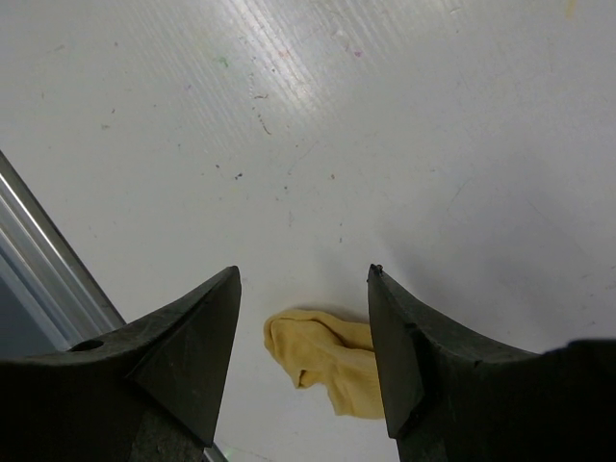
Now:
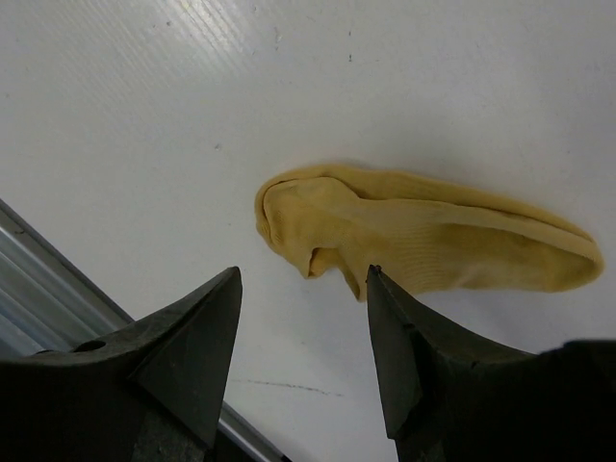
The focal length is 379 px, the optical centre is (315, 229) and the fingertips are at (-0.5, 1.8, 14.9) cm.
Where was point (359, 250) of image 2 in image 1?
[338, 376]
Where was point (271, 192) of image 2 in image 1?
[275, 322]
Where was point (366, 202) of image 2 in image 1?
[342, 346]
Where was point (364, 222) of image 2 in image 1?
[341, 358]
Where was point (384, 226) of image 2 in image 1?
[356, 364]
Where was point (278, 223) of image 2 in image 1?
[280, 342]
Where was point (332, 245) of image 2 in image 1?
[317, 369]
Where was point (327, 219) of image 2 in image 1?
[315, 349]
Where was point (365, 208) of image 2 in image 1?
[342, 349]
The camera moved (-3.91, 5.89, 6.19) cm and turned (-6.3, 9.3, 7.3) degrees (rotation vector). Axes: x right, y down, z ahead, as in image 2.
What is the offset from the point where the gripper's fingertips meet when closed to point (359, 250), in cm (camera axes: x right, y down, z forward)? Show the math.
Match in image 1: (338, 376)
Lens distortion: small
With the camera's turn undone = (338, 376) rotated by (6.3, -9.3, -7.3) degrees = (292, 330)
Parallax in y = 330 - 250 = 80 px
Pixels from centre = 330 - 229 = 101 px
Depth = (focal length × move down - pixels from centre × move ahead) / parallax = (379 × 5.89 - 101 × 6.19) / 80 = (2232.31 - 625.19) / 80 = 1607.12 / 80 = 20.1 cm
Right of the camera = (x - centre x) × depth / focal length = (359 - 315) × 20.1 / 379 = 2.3 cm
Down from the camera = (y - centre y) × depth / focal length = (250 - 229) × 20.1 / 379 = 1.1 cm
From the fingertips = (right, down, depth) - fingertips = (2.3, 1.1, 20.1) - (-0.5, 1.8, 14.9) = (2.8, -0.7, 5.2) cm
Would the fingertips close on that exact spot? no
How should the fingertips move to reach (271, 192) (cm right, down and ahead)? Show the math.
Match in image 1: (275, 322)
Lens distortion: small
With the camera's turn undone = (275, 322) rotated by (6.3, -9.3, -7.3) degrees = (223, 289)
Parallax in y = 289 - 192 = 97 px
Pixels from centre = 289 - 229 = 60 px
Depth = (focal length × move down - pixels from centre × move ahead) / parallax = (379 × 5.89 - 60 × 6.19) / 97 = (2232.31 - 371.4) / 97 = 1860.91 / 97 = 19.2 cm
Right of the camera = (x - centre x) × depth / focal length = (271 - 315) × 19.2 / 379 = -2.2 cm
Down from the camera = (y - centre y) × depth / focal length = (192 - 229) × 19.2 / 379 = -1.9 cm
From the fingertips = (right, down, depth) - fingertips = (-2.2, -1.9, 19.2) - (-0.5, 1.8, 14.9) = (-1.7, -3.7, 4.3) cm
Would the fingertips close on that exact spot? no
